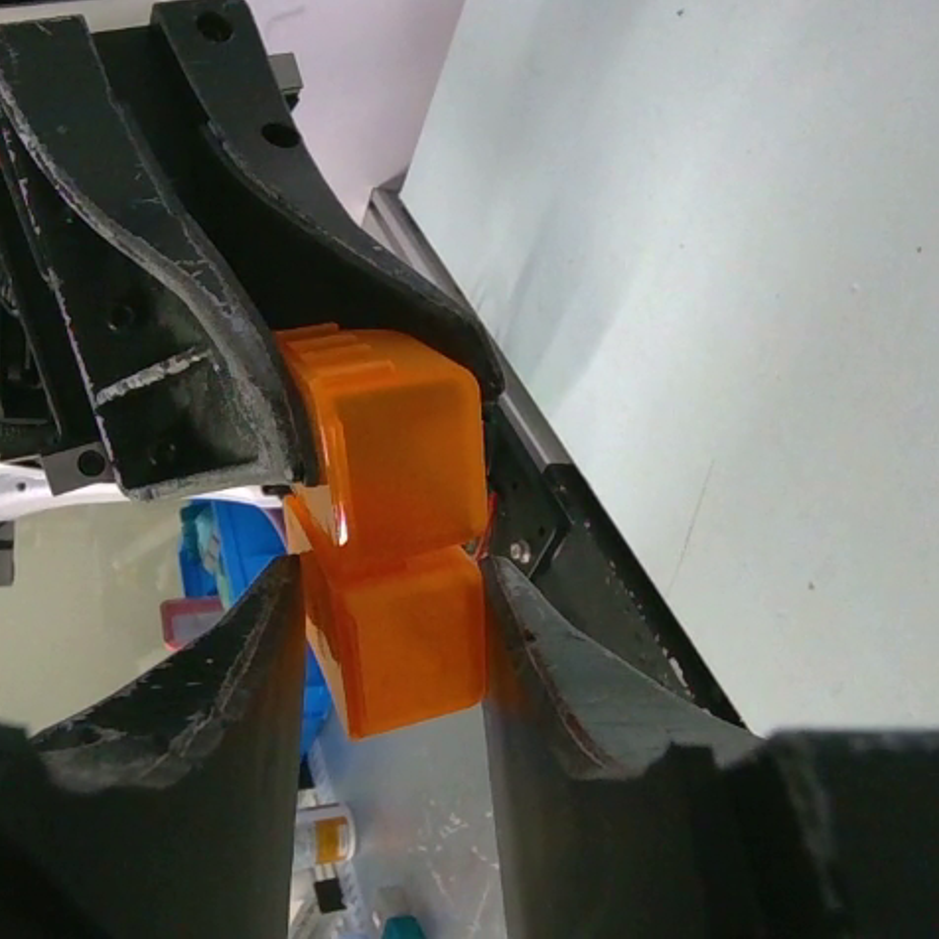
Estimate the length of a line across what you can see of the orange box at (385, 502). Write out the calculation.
Real span ≈ 5.9 cm
Edge pixels: (376, 331), (398, 727)
Span in the image = √((398 − 376)² + (727 − 331)²) = 397 px
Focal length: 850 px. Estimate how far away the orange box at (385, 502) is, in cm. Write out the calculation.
Depth = focal length × real span ÷ span in the image = 850 × 5.9 ÷ 397 = 12.6 cm
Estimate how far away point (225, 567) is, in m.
0.873
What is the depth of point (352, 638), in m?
0.123
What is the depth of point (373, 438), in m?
0.113
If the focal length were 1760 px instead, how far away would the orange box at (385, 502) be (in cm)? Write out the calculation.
Depth = focal length × real span ÷ span in the image = 1760 × 5.9 ÷ 397 = 26.2 cm
